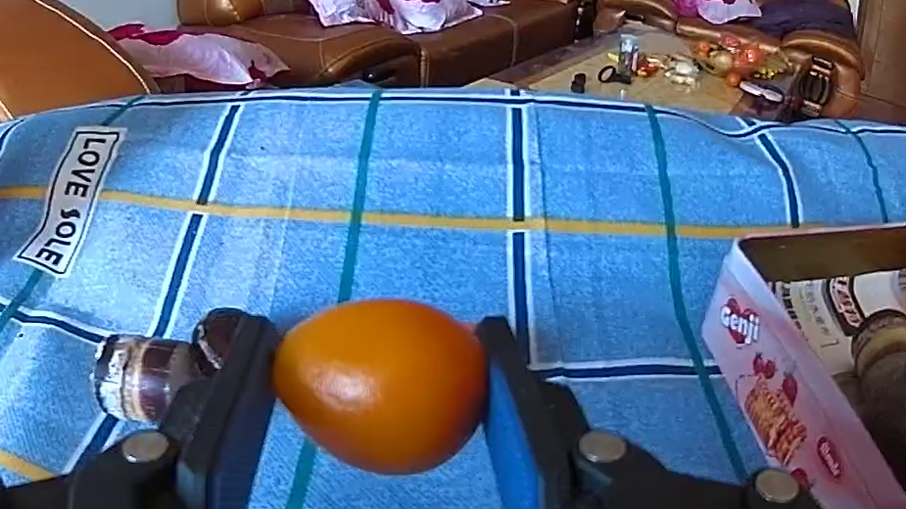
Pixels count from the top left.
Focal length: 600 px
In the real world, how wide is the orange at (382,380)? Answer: 3.8 centimeters
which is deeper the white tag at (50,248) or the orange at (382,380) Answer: the white tag
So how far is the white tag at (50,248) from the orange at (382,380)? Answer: 25.1 centimeters
